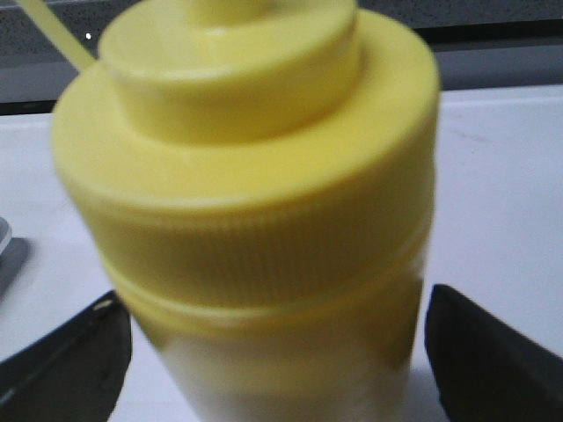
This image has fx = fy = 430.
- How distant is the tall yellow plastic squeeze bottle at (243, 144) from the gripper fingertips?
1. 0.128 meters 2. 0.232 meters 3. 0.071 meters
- 3.
